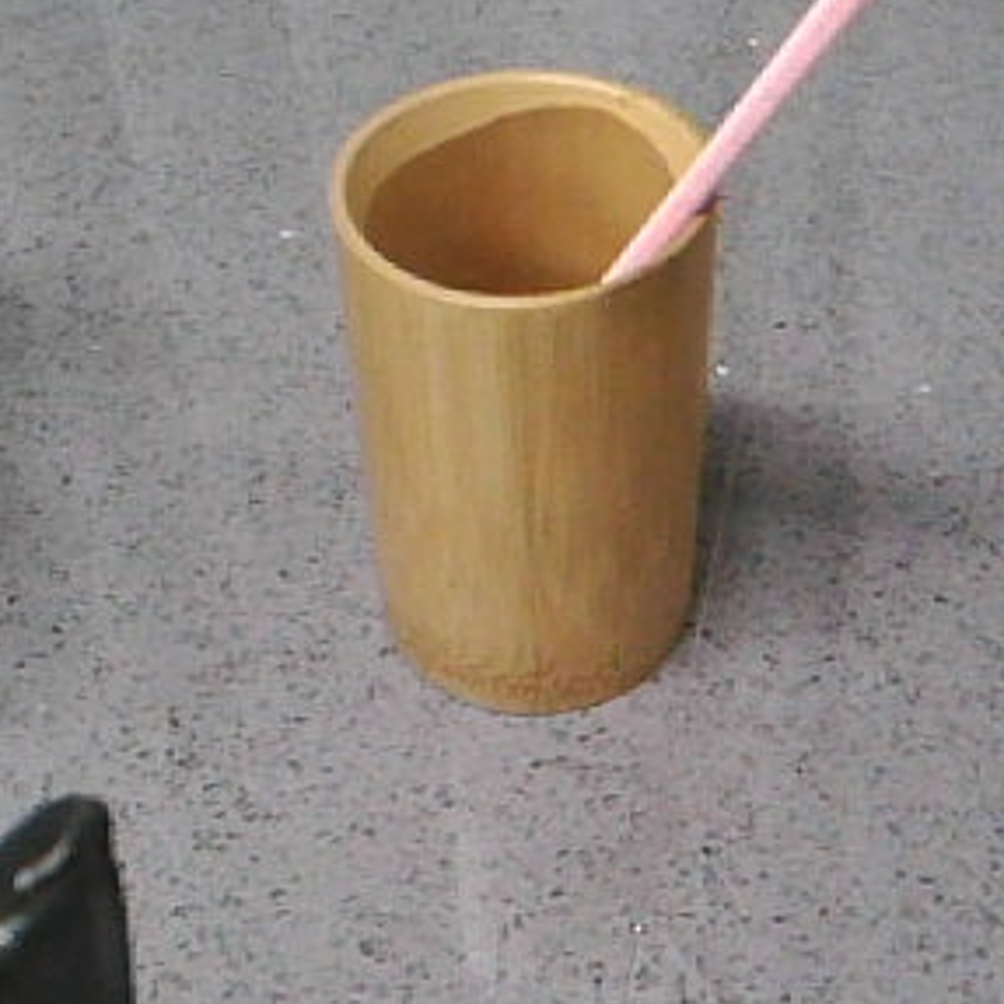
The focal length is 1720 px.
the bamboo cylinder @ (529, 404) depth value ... 33.7 centimetres
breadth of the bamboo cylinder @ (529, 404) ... 7.4 centimetres
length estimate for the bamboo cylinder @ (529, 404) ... 14.6 centimetres
